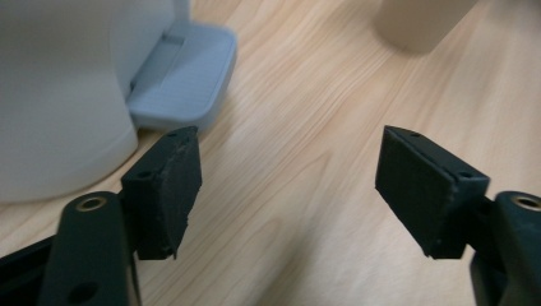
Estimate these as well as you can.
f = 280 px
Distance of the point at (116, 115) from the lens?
Around 114mm.
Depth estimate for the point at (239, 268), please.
Around 123mm.
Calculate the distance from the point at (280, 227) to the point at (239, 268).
Around 27mm.
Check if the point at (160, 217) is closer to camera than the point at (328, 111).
Yes.
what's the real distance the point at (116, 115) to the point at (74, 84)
Around 22mm.
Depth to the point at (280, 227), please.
Around 135mm.
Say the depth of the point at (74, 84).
Around 93mm.
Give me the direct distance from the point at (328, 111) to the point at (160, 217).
Around 133mm.
